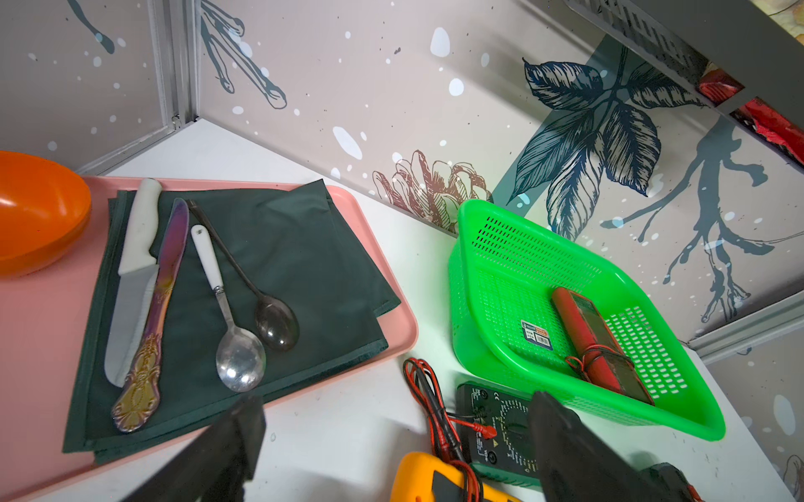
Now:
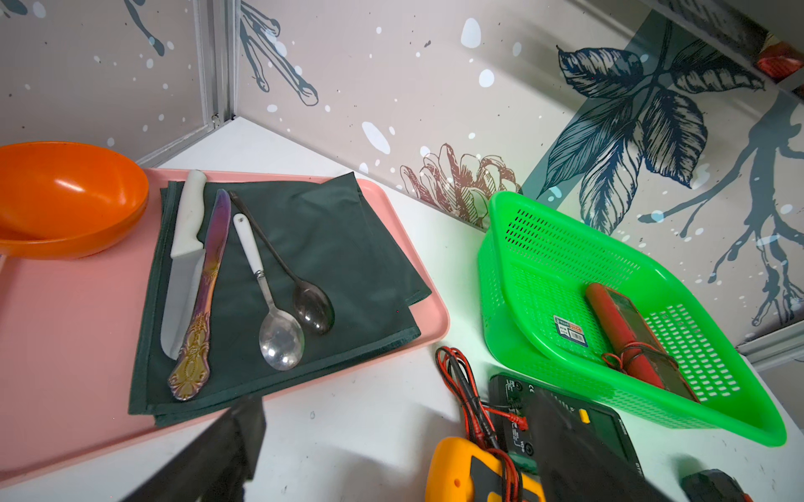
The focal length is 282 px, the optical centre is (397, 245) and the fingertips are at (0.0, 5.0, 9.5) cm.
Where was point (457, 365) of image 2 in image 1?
[424, 377]
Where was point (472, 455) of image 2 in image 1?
[435, 469]
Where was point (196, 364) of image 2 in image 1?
[144, 391]
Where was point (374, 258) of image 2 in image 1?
[343, 269]
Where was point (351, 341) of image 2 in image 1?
[316, 357]
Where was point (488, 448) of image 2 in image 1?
[452, 460]
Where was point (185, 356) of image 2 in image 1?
[132, 383]
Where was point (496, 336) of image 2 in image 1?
[463, 345]
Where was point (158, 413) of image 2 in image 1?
[99, 448]
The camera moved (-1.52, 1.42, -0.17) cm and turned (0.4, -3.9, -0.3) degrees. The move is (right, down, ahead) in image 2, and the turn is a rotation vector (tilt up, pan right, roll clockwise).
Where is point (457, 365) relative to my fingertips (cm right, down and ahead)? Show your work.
In image 1: (424, 377)
Lens distortion: small, but non-square pixels can throw off triangulation
Estimated depth ≈ 28.9 cm
Right of the camera ≈ 6.2 cm
Down from the camera ≈ 11.6 cm
Offset = (right, down, depth) − fingertips = (6.2, 11.6, 28.9) − (0.0, 5.0, 9.5) = (6.2, 6.6, 19.4) cm
Would the fingertips close on that exact spot? no
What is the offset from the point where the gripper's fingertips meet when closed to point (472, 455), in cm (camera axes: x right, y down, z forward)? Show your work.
In image 1: (435, 469)
Lens distortion: small
Without the rotation = (435, 469) rotated by (-0.4, 3.9, 0.3) degrees = (454, 475)
Disparity in y = 475 − 455 = 20 px
Pixels from centre = 475 − 245 = 230 px
Depth = (focal length × move down − pixels from centre × move ahead) / disparity = (282 × 1.42 − 230 × (-0.17)) / 20 = (400.44 − (-39.1)) / 20 = 439.54 / 20 = 22.0 cm
Right of the camera ≈ 5.9 cm
Down from the camera ≈ 15.4 cm
Offset = (right, down, depth) − fingertips = (5.9, 15.4, 22.0) − (0.0, 5.0, 9.5) = (5.9, 10.4, 12.5) cm
Would the fingertips close on that exact spot? no
